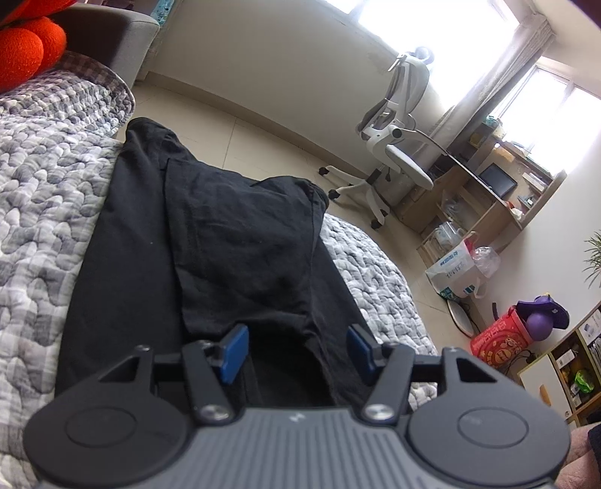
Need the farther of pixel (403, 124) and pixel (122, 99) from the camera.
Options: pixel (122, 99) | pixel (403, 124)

pixel (403, 124)

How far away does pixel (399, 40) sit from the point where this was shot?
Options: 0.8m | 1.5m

1.5m

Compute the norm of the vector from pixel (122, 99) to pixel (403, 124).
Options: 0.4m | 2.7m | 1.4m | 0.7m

1.4m

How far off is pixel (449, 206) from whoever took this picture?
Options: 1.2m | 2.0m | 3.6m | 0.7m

2.0m

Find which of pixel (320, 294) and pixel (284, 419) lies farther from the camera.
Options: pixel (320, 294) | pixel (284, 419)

pixel (320, 294)

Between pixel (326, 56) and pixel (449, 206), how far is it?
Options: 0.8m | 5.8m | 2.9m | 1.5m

1.5m

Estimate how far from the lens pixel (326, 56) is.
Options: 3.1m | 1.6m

1.6m

